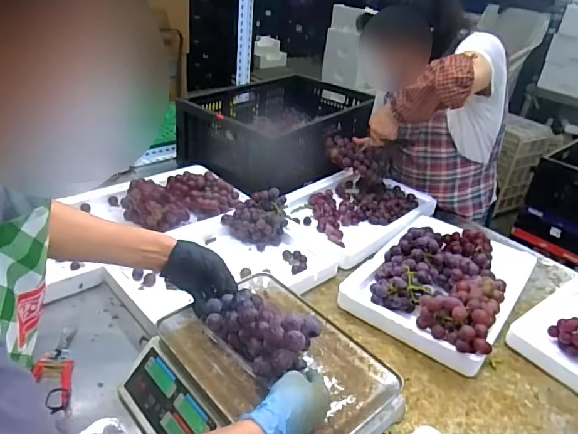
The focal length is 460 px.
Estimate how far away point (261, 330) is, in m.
0.64
